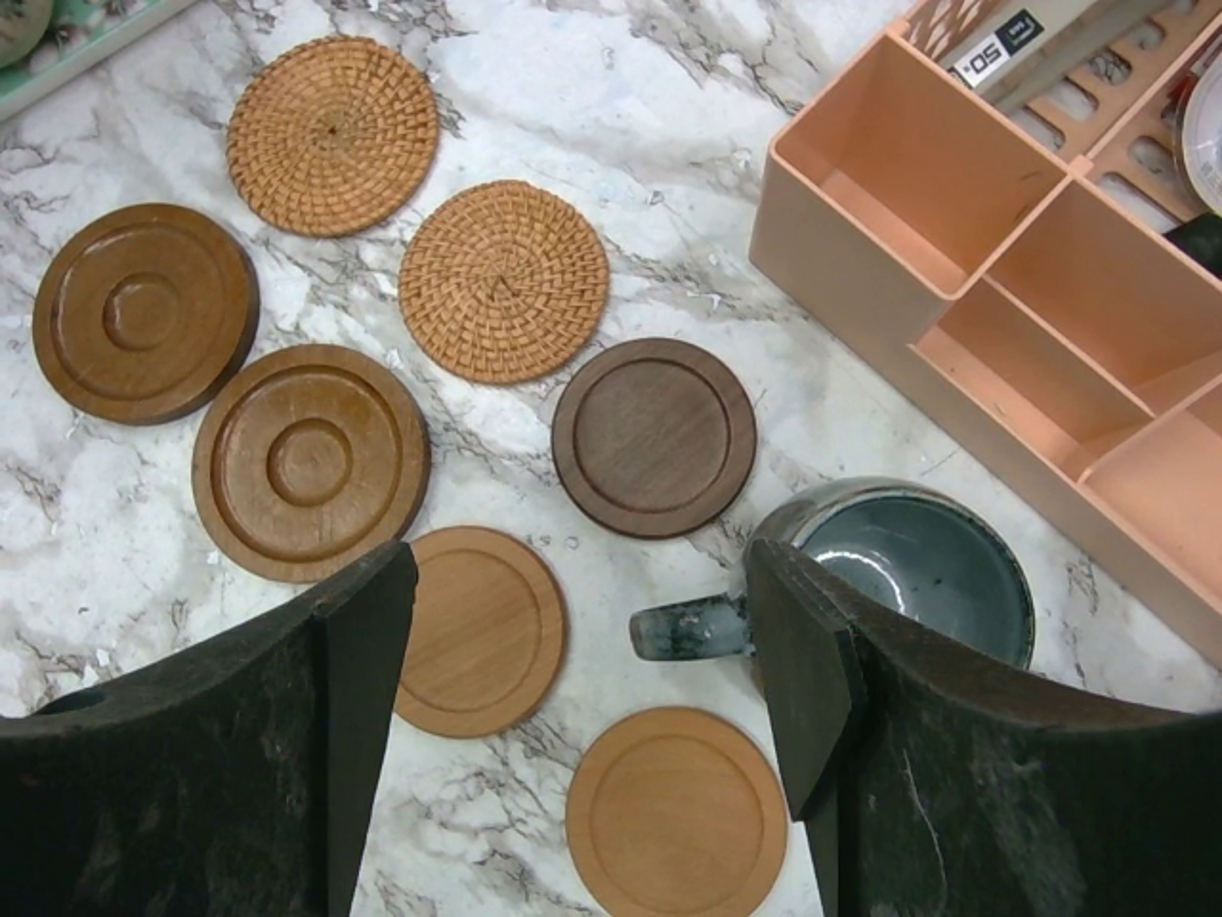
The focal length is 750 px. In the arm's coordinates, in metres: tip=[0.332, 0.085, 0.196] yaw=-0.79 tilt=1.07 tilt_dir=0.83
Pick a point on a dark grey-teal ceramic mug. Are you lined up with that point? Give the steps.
Dark grey-teal ceramic mug: pixel (898, 539)
Going straight down, the gripper lands at: (628, 583)
Gap right in the image: about 0.107 m
Gap up in the image: about 0.015 m
Image right, in the arm's axes = (cos(yaw), sin(yaw)) = (cos(-0.79), sin(-0.79)) = (0.704, -0.710)
Image up, in the arm's axes = (-sin(yaw), cos(yaw)) = (0.710, 0.704)
Move = gap right * image right + gap up * image up = 0.107 * (0.704, -0.710) + 0.015 * (0.710, 0.704) = (0.086, -0.065) m
New position = tip + move = (0.332, 0.085) + (0.086, -0.065) = (0.418, 0.020) m
Distance to move = sqrt(0.086^2 + (-0.065)^2) = 0.108 m
Lined up (within 0.02 m)? 0.108 >= 0.02, so no
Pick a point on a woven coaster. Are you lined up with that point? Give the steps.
Woven coaster: pixel (333, 128)
Going straight down, the gripper lands at: (628, 583)
Gap right in the image: about -0.143 m
Gap up in the image: about 0.223 m
Image right, in the arm's axes = (cos(yaw), sin(yaw)) = (cos(-0.79), sin(-0.79)) = (0.704, -0.710)
Image up, in the arm's axes = (-sin(yaw), cos(yaw)) = (0.710, 0.704)
Move = gap right * image right + gap up * image up = -0.143 * (0.704, -0.710) + 0.223 * (0.710, 0.704) = (0.058, 0.259) m
New position = tip + move = (0.332, 0.085) + (0.058, 0.259) = (0.390, 0.344) m
Distance to move = sqrt(0.058^2 + 0.259^2) = 0.265 m
Lined up (within 0.02 m)? 0.265 >= 0.02, so no
